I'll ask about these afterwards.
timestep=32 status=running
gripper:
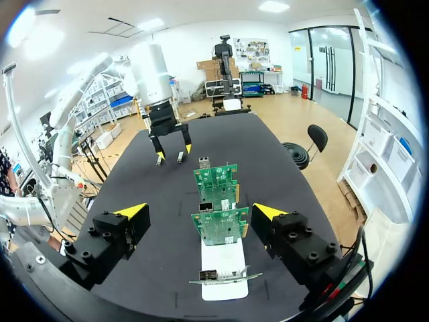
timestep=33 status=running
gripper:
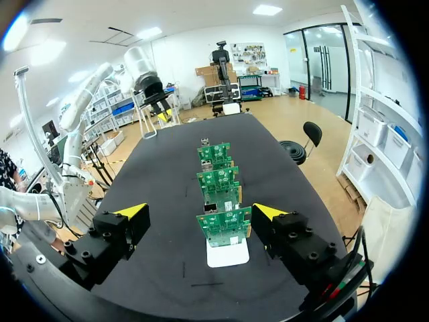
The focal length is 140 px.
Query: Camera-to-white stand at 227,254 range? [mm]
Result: 216 mm
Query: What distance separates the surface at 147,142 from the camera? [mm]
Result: 736 mm
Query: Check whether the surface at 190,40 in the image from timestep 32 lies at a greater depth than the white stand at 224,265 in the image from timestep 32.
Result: Yep
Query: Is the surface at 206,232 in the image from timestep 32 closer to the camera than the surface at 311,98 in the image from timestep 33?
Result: Yep
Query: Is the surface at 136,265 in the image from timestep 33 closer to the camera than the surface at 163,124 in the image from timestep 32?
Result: Yep
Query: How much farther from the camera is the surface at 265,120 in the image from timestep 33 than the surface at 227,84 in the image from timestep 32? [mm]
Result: 382 mm
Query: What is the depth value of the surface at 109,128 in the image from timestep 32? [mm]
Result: 2911 mm
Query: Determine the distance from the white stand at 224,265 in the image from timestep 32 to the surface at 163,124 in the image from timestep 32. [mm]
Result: 365 mm
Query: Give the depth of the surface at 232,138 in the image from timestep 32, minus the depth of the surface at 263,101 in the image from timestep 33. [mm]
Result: -2953 mm
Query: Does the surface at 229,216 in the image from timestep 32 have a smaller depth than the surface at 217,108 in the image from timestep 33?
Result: Yep
